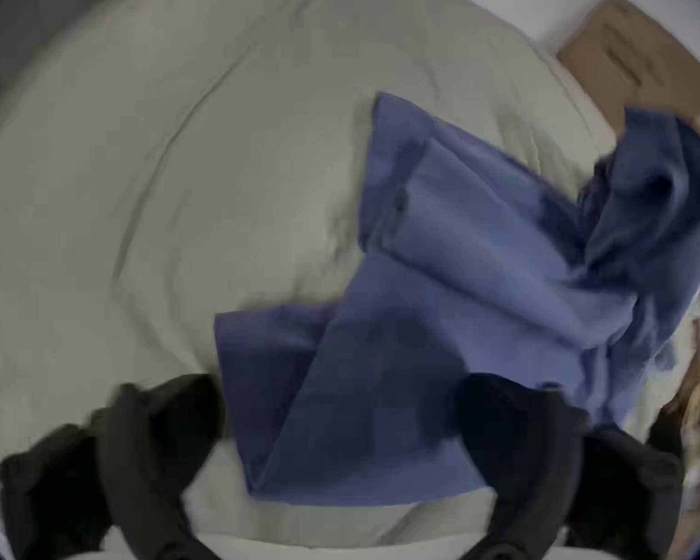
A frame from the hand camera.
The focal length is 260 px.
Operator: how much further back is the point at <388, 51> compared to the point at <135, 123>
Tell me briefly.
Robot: 6.3cm, approximately.
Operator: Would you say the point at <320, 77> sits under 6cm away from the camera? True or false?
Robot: false
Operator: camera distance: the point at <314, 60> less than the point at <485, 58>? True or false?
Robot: true
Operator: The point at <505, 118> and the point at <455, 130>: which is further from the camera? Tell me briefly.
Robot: Looks like the point at <505, 118>.
